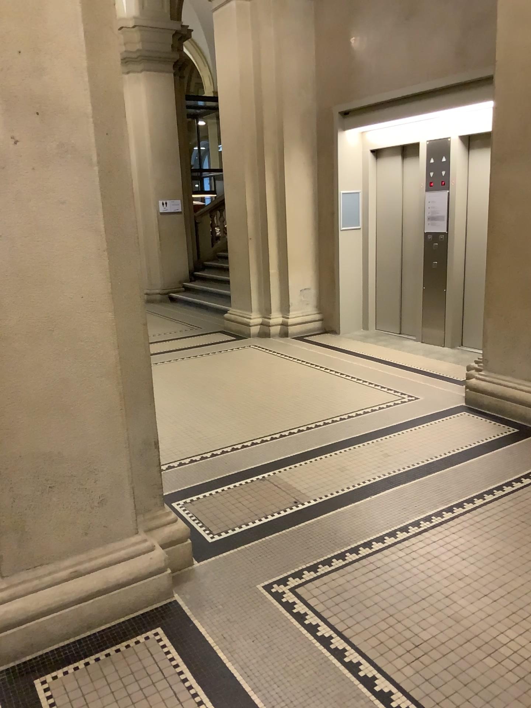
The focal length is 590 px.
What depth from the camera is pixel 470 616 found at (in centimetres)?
228

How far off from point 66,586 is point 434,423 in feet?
9.38

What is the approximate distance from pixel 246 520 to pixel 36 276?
1690mm

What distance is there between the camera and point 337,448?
396 cm

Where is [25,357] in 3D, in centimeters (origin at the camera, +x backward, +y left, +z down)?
(-211, 86, 4)

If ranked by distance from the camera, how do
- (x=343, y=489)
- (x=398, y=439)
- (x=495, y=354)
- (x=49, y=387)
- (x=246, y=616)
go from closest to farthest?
1. (x=49, y=387)
2. (x=246, y=616)
3. (x=343, y=489)
4. (x=398, y=439)
5. (x=495, y=354)

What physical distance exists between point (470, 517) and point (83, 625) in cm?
190

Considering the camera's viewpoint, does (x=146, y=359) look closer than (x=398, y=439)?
Yes

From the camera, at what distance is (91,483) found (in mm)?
2336

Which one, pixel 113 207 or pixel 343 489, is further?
pixel 343 489

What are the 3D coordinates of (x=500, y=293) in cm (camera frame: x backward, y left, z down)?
(-432, -174, -39)

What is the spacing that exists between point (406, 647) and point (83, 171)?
210 centimetres

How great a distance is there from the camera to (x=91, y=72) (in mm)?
2199

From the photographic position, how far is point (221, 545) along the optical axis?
9.32ft

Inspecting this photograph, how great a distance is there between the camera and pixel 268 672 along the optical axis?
206 cm

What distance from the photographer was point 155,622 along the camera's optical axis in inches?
92.0

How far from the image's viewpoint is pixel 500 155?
13.7 ft

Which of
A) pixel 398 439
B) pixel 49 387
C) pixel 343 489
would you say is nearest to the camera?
pixel 49 387

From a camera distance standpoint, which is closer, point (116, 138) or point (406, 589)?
point (116, 138)

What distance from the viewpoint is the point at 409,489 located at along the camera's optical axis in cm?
332

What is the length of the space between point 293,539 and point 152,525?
70cm

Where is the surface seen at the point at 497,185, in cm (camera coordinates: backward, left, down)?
(-425, -169, -116)

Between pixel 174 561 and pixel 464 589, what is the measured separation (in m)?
1.24
